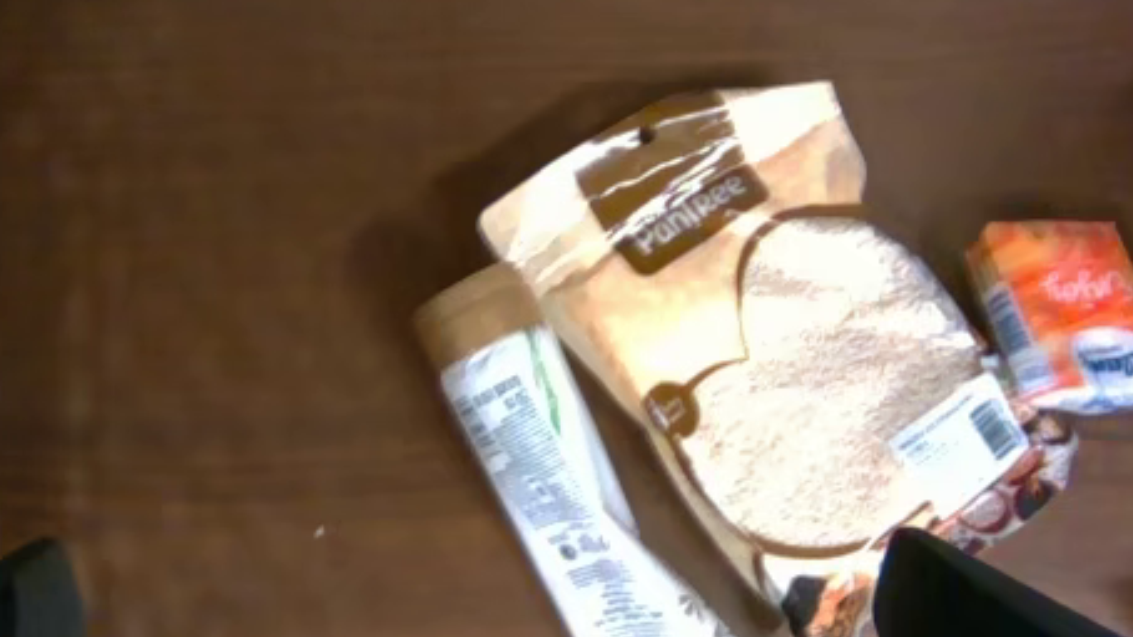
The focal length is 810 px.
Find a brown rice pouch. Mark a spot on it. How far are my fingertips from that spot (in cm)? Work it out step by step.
Where the fingertips would meet: at (473, 580), depth ≈ 9.5 cm
Brown rice pouch: at (765, 327), depth ≈ 33.4 cm
Ahead = object depth − fingertip depth = 33.4 − 9.5 = 23.9 cm
Right of the fingertips ≈ 11.9 cm
Down from the fingertips ≈ -2.0 cm
Total distance = √(ahead² + right² + down²) = √(23.9² + 11.9² + (-2.0)²) = 26.8 cm
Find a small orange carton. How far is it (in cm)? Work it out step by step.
Pixel: (1064, 299)
Edge pixels: (1035, 222), (1109, 410)
Size in the image = √((1109 − 1035)² + (410 − 222)²) = 202 px
True size ≈ 7.9 cm
Depth = focal length × true size / size in the image = 810 × 7.9 / 202 = 31.7 cm
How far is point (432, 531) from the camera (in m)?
0.340
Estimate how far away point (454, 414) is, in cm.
34.7
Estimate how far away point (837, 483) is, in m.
0.320
